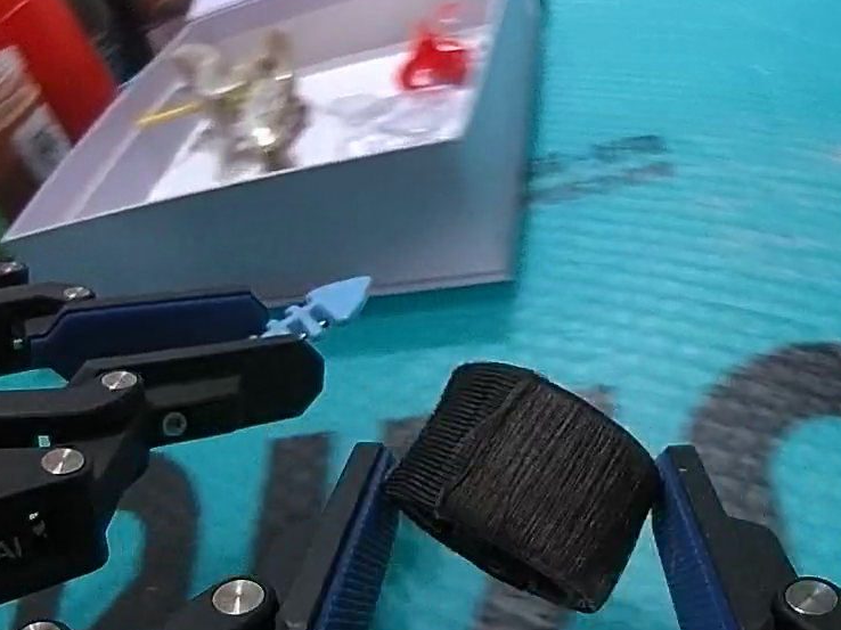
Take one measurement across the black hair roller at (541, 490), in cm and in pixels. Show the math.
Real size ≈ 3.7 cm
Endpoints: (427, 419), (633, 547)
Size in the image = √((633 − 427)² + (547 − 419)²) = 243 px
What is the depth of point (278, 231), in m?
0.234
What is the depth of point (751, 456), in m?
0.172
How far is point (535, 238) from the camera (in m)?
0.254
